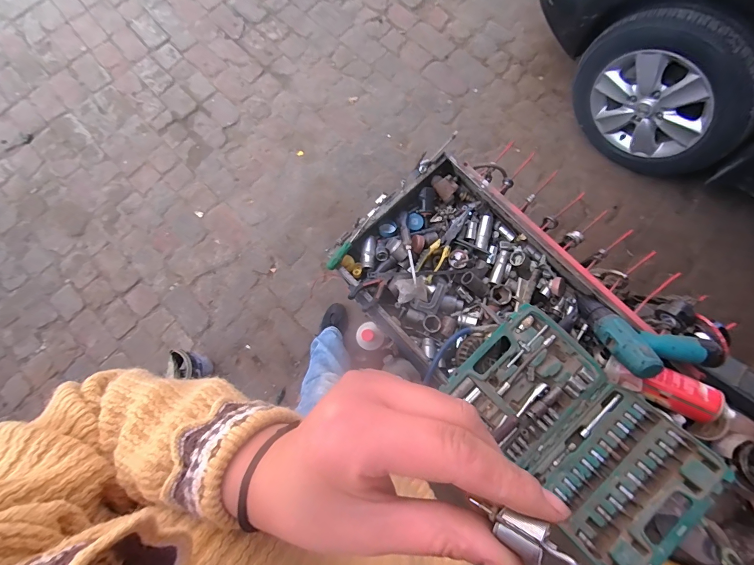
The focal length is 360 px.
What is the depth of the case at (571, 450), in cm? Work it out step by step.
Edges: (466, 360), (683, 539)
Actual span across the view ≈ 47.0 cm
Span in pixels = √((683 - 466)² + (539 - 360)²) = 281 px
Distance from the camera = focal length · actual span / span in pixels = 360 · 47.0 / 281 = 60.2 cm
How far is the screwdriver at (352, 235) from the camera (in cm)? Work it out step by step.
Edges: (372, 208), (330, 270)
Actual span across the view ≈ 15.5 cm
Span in pixels = √((372 - 330)² + (270 - 208)²) = 75 px
Distance from the camera = focal length · actual span / span in pixels = 360 · 15.5 / 75 = 74.4 cm
